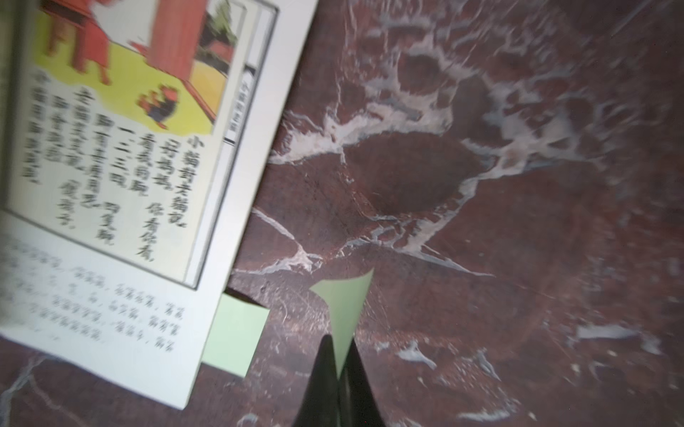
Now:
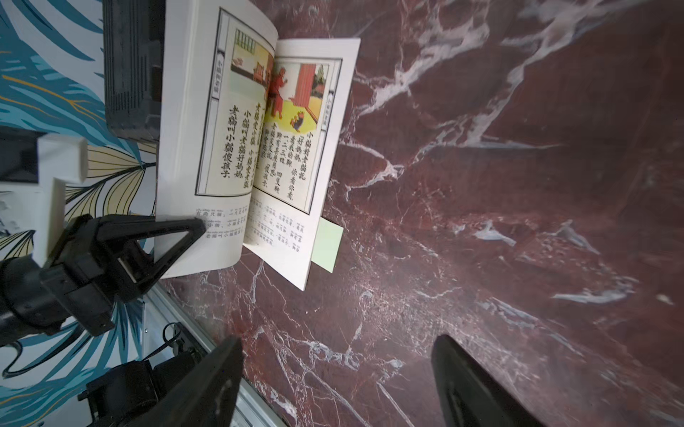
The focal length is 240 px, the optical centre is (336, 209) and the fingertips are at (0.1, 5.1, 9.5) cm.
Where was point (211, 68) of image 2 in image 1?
out of view
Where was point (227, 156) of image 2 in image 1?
out of view
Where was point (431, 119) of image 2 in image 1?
[367, 205]
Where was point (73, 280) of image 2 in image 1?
out of view
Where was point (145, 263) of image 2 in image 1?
out of view
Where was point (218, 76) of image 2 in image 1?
out of view
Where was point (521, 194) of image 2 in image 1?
[449, 317]
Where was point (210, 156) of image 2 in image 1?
out of view
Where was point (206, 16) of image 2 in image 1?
out of view
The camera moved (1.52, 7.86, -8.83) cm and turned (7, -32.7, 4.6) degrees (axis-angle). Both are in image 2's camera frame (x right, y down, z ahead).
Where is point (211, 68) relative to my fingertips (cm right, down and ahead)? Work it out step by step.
Match in image 1: out of view, so can't triangulate
Depth by eye: about 22.0 cm
Right of the camera: about -11.5 cm
Down from the camera: about -12.1 cm
From the fingertips = (right, down, depth) - fingertips = (-11.5, -12.1, 22.0) - (0.1, 5.1, 9.5) = (-11.6, -17.2, 12.5) cm
If I closed now, would that point be between the fingertips? no
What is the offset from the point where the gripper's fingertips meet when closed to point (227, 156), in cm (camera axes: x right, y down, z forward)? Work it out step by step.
Match in image 1: out of view, so can't triangulate
Depth by eye: about 25.4 cm
Right of the camera: about -11.4 cm
Down from the camera: about -5.3 cm
From the fingertips = (right, down, depth) - fingertips = (-11.4, -5.3, 25.4) - (0.1, 5.1, 9.5) = (-11.5, -10.4, 15.9) cm
If I closed now, would that point be between the fingertips? no
